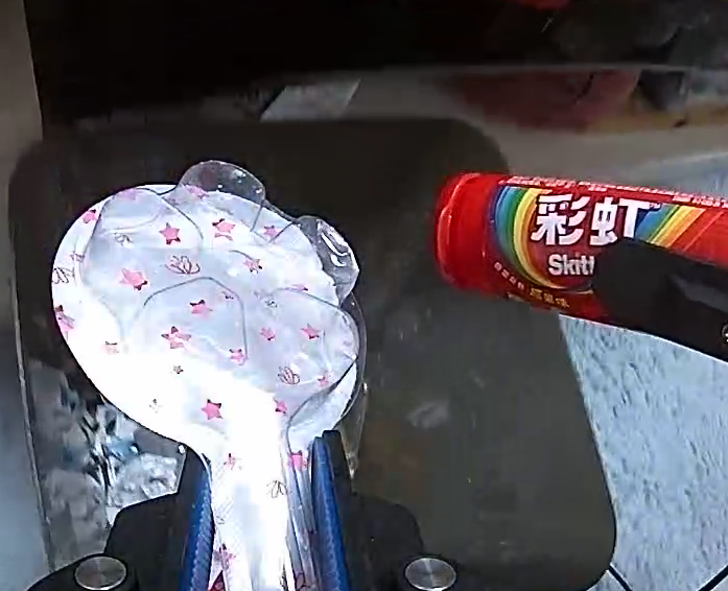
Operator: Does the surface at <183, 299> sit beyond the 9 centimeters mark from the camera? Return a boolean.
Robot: True
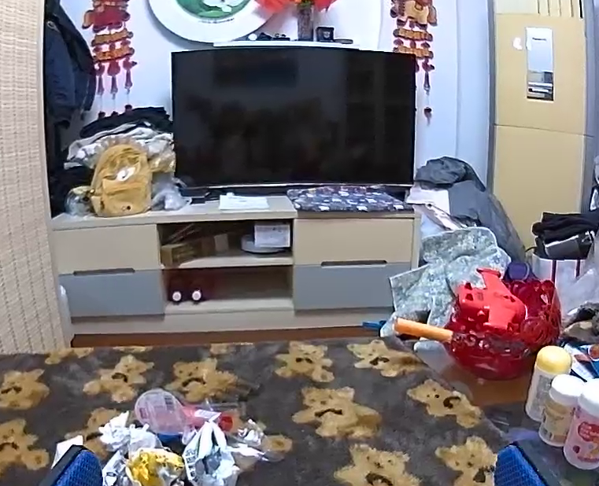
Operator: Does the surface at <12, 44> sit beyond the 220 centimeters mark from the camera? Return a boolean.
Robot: False
